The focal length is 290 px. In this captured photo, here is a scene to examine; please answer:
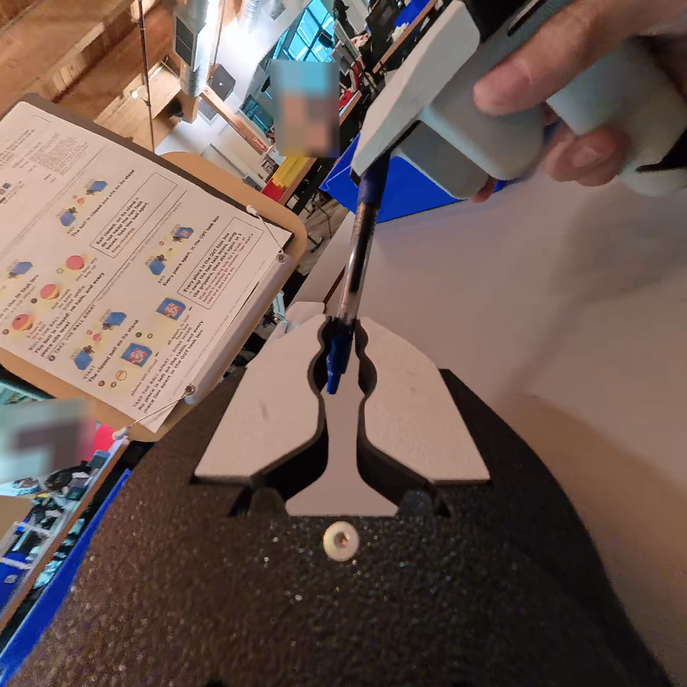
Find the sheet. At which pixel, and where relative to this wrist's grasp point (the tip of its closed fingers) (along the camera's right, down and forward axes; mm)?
(111, 267), offset (-279, -81, 205)

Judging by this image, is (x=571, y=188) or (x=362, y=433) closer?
(x=362, y=433)

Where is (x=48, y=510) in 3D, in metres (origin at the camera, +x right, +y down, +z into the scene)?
(-1.567, 0.885, 1.531)

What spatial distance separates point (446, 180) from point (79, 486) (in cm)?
215.9

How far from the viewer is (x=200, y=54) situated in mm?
4281

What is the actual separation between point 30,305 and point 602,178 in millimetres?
516

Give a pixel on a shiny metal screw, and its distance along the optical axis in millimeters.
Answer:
(341, 541), 52 millimeters

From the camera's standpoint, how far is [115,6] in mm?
3174

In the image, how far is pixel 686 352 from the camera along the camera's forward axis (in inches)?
4.82

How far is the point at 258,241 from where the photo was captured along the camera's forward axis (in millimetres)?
376

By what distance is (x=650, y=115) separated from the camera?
0.384 ft

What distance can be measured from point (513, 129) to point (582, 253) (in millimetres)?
117

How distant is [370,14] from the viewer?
315.3 cm

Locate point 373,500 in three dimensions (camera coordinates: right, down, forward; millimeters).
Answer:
(20, 107, 196)

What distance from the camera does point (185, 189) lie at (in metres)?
0.38

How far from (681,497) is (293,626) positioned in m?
0.14

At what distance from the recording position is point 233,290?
0.35 m

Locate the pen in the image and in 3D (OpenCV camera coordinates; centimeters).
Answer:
[356, 260], at (0.6, -3.6, 12.4)

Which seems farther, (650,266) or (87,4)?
(87,4)

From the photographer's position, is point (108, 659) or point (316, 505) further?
point (316, 505)
